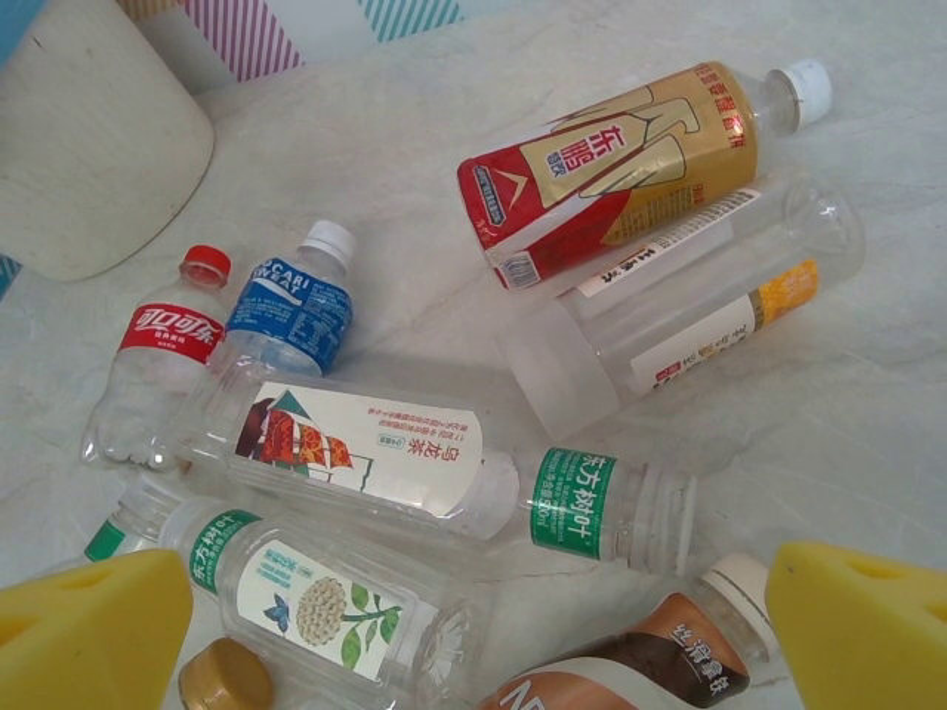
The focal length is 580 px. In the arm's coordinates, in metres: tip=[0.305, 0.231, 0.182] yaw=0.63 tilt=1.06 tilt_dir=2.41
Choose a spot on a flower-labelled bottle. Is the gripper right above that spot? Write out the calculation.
Flower-labelled bottle: at (366, 627)
Spot straight below the gripper: (609, 652)
Error right in the picture ≈ -0.084 m
Error up in the picture ≈ 0.010 m
Picture right, in the arm's axes = (cos(yaw), sin(yaw)) = (cos(0.63), sin(0.63)) = (0.808, 0.589)
Picture up, in the arm's axes = (-sin(yaw), cos(yaw)) = (-0.589, 0.808)
Move = error right × picture right + error up × picture up = -0.084 × (0.808, 0.589) + 0.010 × (-0.589, 0.808) = (-0.074, -0.041) m
New position = tip + move = (0.305, 0.231) + (-0.074, -0.041) = (0.231, 0.190) m
Length of the move = √((-0.074)² + (-0.041)²) = 0.085 m
Lined up (within 0.02 m)? 0.085 ≥ 0.02, so no
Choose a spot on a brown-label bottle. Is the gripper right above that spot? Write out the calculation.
Brown-label bottle: at (672, 661)
Spot straight below the gripper: (609, 652)
Error right in the picture ≈ 0.019 m
Error up in the picture ≈ -0.003 m
Picture right, in the arm's axes = (cos(yaw), sin(yaw)) = (cos(0.63), sin(0.63)) = (0.808, 0.589)
Picture up, in the arm's axes = (-sin(yaw), cos(yaw)) = (-0.589, 0.808)
Move = error right × picture right + error up × picture up = 0.019 × (0.808, 0.589) + (-0.003) × (-0.589, 0.808) = (0.017, 0.009) m
New position = tip + move = (0.305, 0.231) + (0.017, 0.009) = (0.322, 0.240) m
Length of the move = √(0.017² + 0.009²) = 0.019 m
Lined up (within 0.02 m)? 0.019 < 0.02, so yes
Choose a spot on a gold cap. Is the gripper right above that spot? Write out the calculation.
Gold cap: at (225, 679)
Spot straight below the gripper: (609, 652)
Error right in the picture ≈ -0.162 m
Error up in the picture ≈ -0.003 m
Picture right, in the arm's axes = (cos(yaw), sin(yaw)) = (cos(0.63), sin(0.63)) = (0.808, 0.589)
Picture up, in the arm's axes = (-sin(yaw), cos(yaw)) = (-0.589, 0.808)
Move = error right × picture right + error up × picture up = -0.162 × (0.808, 0.589) + (-0.003) × (-0.589, 0.808) = (-0.129, -0.098) m
New position = tip + move = (0.305, 0.231) + (-0.129, -0.098) = (0.176, 0.133) m
Length of the move = √((-0.129)² + (-0.098)²) = 0.162 m
Lined up (within 0.02 m)? 0.162 ≥ 0.02, so no
